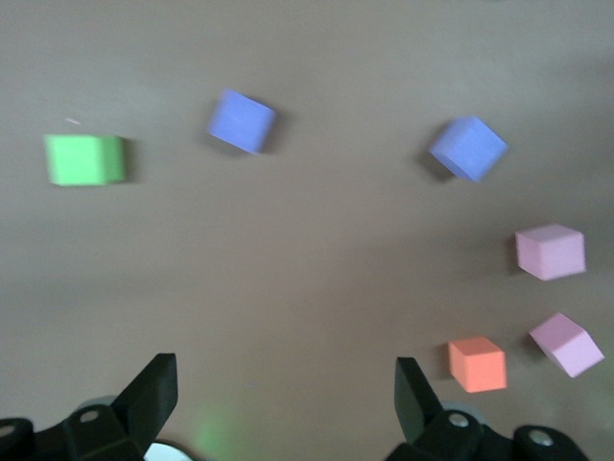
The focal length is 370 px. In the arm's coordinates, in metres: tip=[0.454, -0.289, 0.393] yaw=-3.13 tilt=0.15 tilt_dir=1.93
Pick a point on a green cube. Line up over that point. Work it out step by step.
Green cube: at (80, 160)
Going straight down, the gripper lands at: (289, 216)
Gap right in the image ≈ -0.267 m
Gap up in the image ≈ 0.091 m
Image right, in the arm's axes = (cos(yaw), sin(yaw)) = (cos(-3.13), sin(-3.13)) = (-1.000, -0.012)
Image up, in the arm's axes = (-sin(yaw), cos(yaw)) = (0.012, -1.000)
Move = gap right × image right + gap up × image up = -0.267 × (-1.000, -0.012) + 0.091 × (0.012, -1.000) = (0.268, -0.088) m
New position = tip + move = (0.454, -0.289) + (0.268, -0.088) = (0.722, -0.377) m
Distance to move = √(0.268² + (-0.088)²) = 0.282 m
Lined up already (within 0.02 m)? 0.282 ≥ 0.02, so no
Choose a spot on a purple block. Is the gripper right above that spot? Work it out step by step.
Purple block: at (242, 122)
Going straight down, the gripper lands at: (289, 216)
Gap right in the image ≈ -0.054 m
Gap up in the image ≈ 0.132 m
Image right, in the arm's axes = (cos(yaw), sin(yaw)) = (cos(-3.13), sin(-3.13)) = (-1.000, -0.012)
Image up, in the arm's axes = (-sin(yaw), cos(yaw)) = (0.012, -1.000)
Move = gap right × image right + gap up × image up = -0.054 × (-1.000, -0.012) + 0.132 × (0.012, -1.000) = (0.056, -0.131) m
New position = tip + move = (0.454, -0.289) + (0.056, -0.131) = (0.510, -0.420) m
Distance to move = √(0.056² + (-0.131)²) = 0.142 m
Lined up (within 0.02 m)? 0.142 ≥ 0.02, so no
